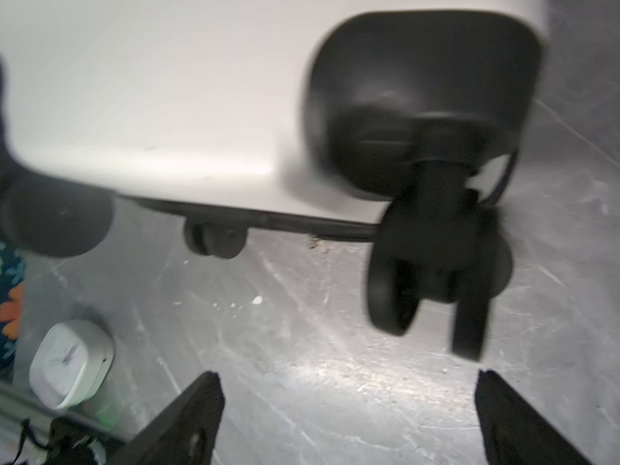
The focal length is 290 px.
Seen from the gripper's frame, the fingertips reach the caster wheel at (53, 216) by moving 7.0 inches to the left, 0.3 inches up and 4.0 inches forward.
